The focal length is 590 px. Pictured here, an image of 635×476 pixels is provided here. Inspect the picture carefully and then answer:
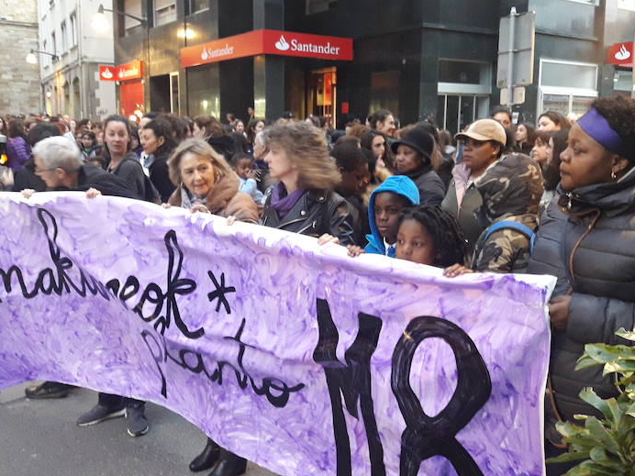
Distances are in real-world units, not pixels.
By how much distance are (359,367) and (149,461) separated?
1.72m

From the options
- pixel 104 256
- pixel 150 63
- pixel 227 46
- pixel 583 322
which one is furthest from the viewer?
pixel 150 63

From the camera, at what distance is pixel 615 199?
189 cm

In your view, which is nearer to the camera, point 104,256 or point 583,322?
point 583,322

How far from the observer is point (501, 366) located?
6.30 ft

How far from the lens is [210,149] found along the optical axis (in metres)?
3.73

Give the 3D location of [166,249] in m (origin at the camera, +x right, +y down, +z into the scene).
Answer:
(-0.80, 0.06, 3.10)

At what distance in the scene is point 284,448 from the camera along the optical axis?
2698 mm

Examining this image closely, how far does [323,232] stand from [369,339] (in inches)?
41.2

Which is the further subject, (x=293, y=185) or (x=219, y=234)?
(x=293, y=185)

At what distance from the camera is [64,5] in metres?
34.9

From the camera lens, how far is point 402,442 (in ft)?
7.26

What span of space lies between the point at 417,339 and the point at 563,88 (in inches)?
704

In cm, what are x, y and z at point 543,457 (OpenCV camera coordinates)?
(70, 68, 188)

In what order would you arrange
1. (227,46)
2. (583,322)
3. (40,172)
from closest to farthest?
(583,322) < (40,172) < (227,46)

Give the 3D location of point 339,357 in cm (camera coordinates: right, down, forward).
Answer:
(9, 48, 241)

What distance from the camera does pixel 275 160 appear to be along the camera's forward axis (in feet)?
11.1

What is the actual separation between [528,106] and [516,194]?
15786 millimetres

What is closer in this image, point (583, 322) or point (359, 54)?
point (583, 322)

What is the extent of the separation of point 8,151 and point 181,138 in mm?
3598

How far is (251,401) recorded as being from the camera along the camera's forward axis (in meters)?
2.81

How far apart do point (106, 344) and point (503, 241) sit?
2314 millimetres

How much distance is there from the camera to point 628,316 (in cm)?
186
